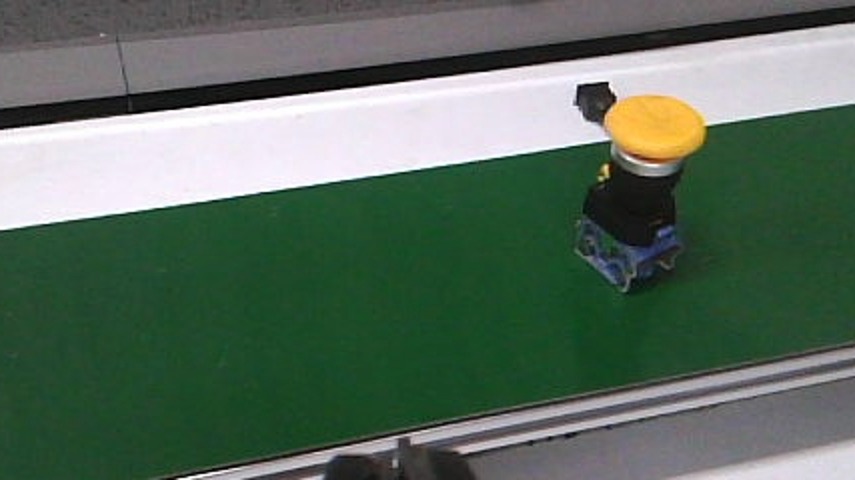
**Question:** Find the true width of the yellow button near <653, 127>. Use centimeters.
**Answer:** Probably around 3.6 cm.

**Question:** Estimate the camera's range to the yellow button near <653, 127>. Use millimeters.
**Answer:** Somewhere near 374 mm.

